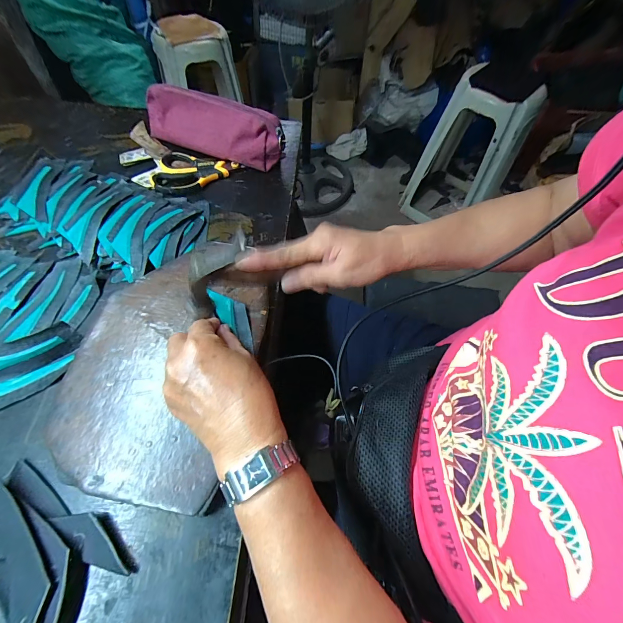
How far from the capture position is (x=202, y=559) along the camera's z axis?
24.0 cm

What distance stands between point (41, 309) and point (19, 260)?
9.3cm

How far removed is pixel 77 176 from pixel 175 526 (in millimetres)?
480

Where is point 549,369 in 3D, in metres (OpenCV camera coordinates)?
(0.137, 0.033, 0.178)

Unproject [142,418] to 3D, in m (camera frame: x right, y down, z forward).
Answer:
(-0.149, 0.094, 0.274)

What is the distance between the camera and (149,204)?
422 millimetres

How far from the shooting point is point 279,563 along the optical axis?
18.4 centimetres

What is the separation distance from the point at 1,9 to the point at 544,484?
7.543ft

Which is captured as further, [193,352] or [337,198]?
[337,198]

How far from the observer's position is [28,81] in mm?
1483

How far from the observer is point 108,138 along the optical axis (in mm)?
515

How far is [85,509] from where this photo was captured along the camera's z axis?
25.2 centimetres

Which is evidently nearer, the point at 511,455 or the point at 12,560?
the point at 511,455

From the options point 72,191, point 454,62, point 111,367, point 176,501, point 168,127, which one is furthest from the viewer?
point 454,62

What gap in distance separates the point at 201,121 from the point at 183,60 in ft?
3.37

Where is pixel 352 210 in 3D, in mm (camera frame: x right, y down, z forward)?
(203, -499, 1535)

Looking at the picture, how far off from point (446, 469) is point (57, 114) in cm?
78.2

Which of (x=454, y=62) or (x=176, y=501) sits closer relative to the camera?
(x=176, y=501)

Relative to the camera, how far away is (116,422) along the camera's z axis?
27.2 centimetres

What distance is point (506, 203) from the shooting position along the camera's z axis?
33.0 cm

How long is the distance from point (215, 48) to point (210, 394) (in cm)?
146.0

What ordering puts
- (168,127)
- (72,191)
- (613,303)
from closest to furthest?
1. (613,303)
2. (72,191)
3. (168,127)

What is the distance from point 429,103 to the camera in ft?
5.04
